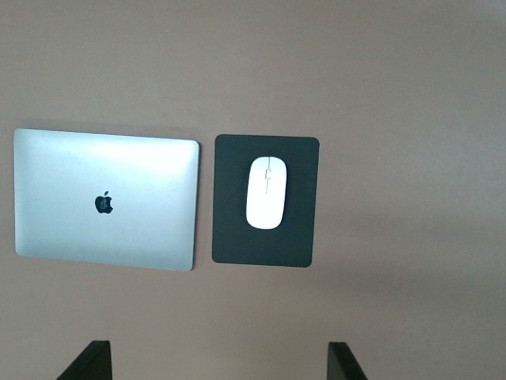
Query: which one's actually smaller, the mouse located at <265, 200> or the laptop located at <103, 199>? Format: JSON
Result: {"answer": "mouse"}
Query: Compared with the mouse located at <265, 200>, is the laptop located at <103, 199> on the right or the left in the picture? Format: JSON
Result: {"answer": "left"}
